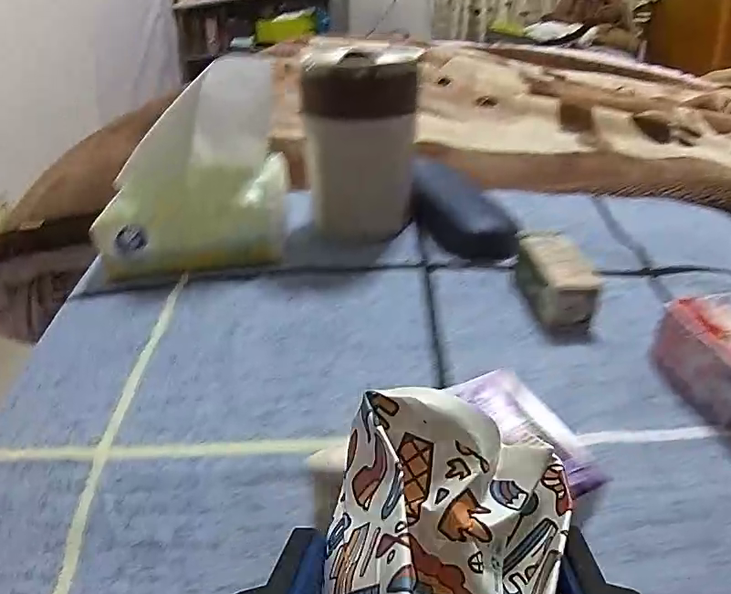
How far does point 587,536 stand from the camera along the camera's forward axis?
193 millimetres

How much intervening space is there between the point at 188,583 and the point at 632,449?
201 millimetres

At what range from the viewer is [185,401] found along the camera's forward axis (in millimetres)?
272

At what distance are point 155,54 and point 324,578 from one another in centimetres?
239.5

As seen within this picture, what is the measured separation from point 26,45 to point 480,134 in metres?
1.331

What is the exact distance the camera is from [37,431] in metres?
0.257

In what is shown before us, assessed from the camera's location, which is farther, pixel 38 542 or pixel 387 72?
pixel 387 72

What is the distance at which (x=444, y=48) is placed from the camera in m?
1.397

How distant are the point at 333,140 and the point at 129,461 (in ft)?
0.789

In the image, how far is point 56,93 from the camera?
4.808 ft

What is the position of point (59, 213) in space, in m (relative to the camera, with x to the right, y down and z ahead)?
(-0.373, -0.116, 0.610)

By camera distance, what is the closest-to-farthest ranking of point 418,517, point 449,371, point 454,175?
point 418,517 → point 449,371 → point 454,175

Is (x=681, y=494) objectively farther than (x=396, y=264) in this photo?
No

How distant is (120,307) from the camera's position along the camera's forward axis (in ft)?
1.160

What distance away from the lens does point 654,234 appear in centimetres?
41.6

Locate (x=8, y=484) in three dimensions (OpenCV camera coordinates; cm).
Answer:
(-18.1, 8.2, 22.7)

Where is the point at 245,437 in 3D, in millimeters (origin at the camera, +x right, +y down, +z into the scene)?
(-56, 63, 248)

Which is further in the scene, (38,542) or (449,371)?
(449,371)

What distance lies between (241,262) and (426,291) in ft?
0.430

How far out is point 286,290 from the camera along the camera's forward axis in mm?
354

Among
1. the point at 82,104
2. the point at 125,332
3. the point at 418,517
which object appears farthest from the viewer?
the point at 82,104

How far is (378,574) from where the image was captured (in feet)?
0.286

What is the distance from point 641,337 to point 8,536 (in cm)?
35.2
